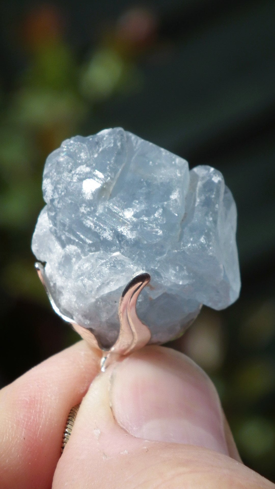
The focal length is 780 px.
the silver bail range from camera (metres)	0.086
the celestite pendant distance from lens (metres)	0.086
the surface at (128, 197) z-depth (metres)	0.088
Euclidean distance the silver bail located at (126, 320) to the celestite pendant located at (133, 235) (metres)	0.009
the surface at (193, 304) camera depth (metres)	0.091
